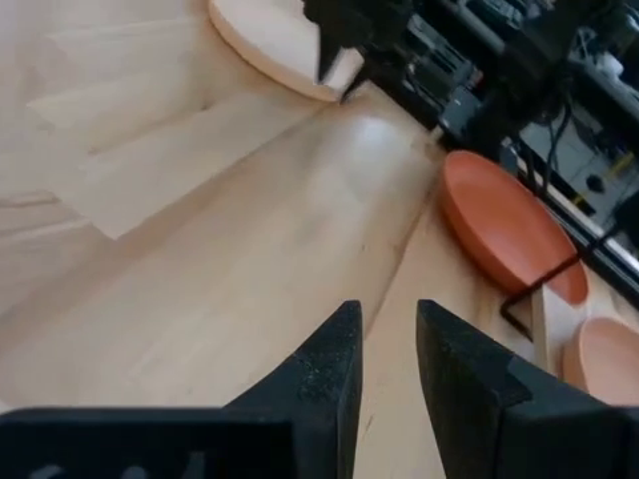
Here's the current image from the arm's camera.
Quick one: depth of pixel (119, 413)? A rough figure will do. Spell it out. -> four centimetres
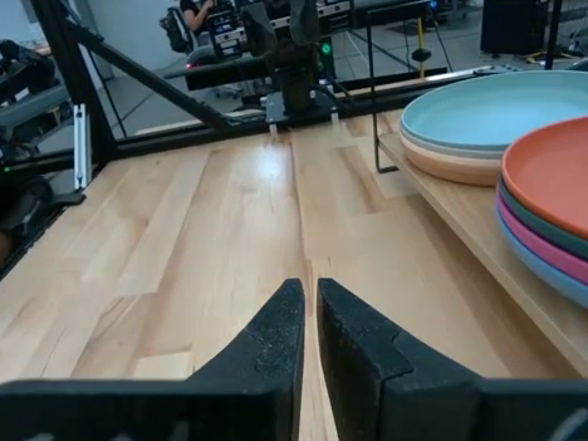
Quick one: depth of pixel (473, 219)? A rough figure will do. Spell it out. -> thirty-one centimetres
